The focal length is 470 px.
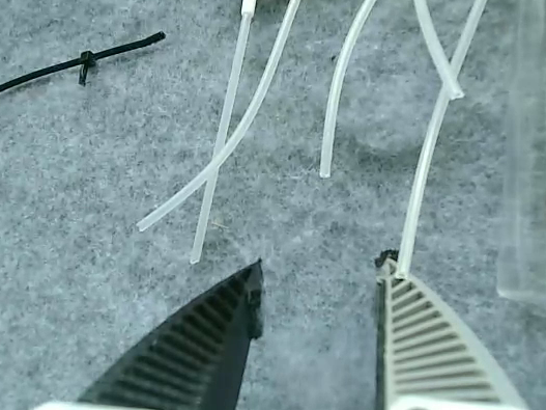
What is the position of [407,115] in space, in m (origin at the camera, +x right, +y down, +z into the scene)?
(0.040, -0.027, 0.140)

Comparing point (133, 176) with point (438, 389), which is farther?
point (133, 176)

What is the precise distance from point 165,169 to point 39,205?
0.190ft

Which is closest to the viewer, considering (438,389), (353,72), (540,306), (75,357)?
(438,389)

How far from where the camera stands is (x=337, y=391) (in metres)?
0.14

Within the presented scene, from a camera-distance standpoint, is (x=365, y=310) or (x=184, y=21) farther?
(x=184, y=21)

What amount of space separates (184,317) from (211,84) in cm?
8.9

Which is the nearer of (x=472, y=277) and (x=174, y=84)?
(x=472, y=277)

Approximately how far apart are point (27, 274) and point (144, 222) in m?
0.06

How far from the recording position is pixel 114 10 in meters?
0.18

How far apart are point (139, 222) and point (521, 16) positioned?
0.14 metres

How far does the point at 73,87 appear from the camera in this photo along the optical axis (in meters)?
0.19

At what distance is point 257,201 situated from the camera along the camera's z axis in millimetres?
153

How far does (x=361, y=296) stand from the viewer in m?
0.14

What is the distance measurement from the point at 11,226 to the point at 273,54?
0.13m

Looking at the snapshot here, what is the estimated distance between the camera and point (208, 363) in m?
0.10

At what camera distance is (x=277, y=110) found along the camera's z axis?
155 millimetres

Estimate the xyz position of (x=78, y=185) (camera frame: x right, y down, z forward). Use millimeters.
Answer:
(-75, -8, 180)

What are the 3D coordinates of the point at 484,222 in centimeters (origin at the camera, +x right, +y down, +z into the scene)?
(5.9, 0.5, 13.0)

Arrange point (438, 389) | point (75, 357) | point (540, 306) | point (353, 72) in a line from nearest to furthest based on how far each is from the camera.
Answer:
point (438, 389)
point (540, 306)
point (353, 72)
point (75, 357)

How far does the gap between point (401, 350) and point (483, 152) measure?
0.07 m

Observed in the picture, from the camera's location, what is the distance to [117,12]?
0.604 ft

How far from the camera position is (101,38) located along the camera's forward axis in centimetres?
18.5
